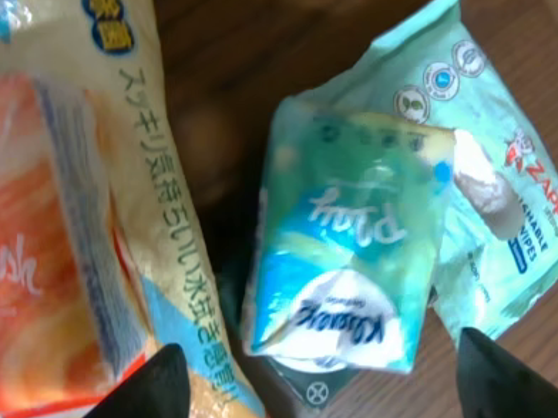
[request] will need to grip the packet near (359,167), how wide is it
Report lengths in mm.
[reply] About 52 mm.
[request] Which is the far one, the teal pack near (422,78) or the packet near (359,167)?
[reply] The teal pack.
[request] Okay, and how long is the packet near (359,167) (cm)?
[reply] About 7.9 cm.
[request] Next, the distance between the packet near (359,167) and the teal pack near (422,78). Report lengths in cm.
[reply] About 5.3 cm.
